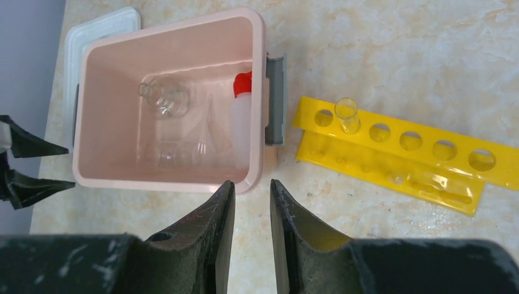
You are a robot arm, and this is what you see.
Query: After a horizontal flip of the picture, would the bottle at pixel (242, 117) sit further to the right or left than the flask at pixel (164, 98)?
Result: Left
Query: If one person said the bottle at pixel (242, 117) is left of the flask at pixel (164, 98) and another said the flask at pixel (164, 98) is left of the bottle at pixel (242, 117), which claim would be right, the first claim or the second claim?
Result: The second claim
